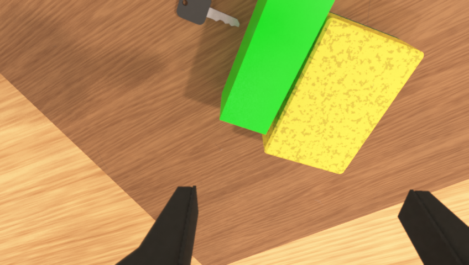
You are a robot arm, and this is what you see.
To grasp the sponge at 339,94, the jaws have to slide right.
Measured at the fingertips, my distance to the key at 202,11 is 16.6 cm.
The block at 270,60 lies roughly 11.5 cm from the fingertips.
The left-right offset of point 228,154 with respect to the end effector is 3.2 cm to the left.
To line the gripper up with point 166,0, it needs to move 7.5 cm to the left.
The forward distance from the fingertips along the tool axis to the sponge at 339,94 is 12.1 cm.
